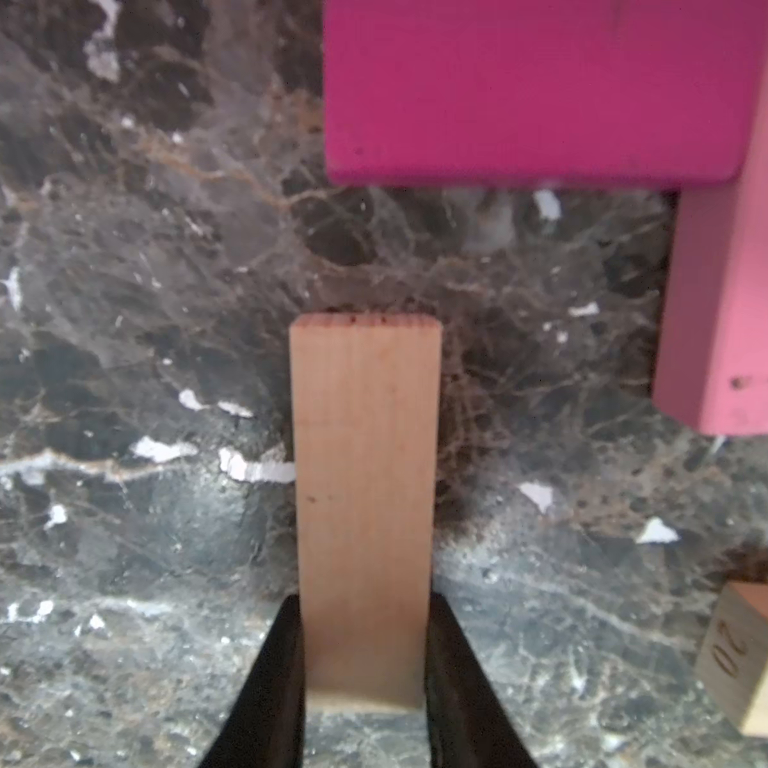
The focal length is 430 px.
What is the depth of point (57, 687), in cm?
10.7
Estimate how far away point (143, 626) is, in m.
0.10
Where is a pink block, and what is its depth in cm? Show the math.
Position in the image: (474, 91)
Edge pixels: (324, 92), (755, 92)
Apparent size = 755 - 324 = 431 px
Real size ≈ 6.0 cm
Distance from the camera = focal length · real size / apparent size = 430 · 6.0 / 431 = 6.0 cm
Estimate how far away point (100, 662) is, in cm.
10.5
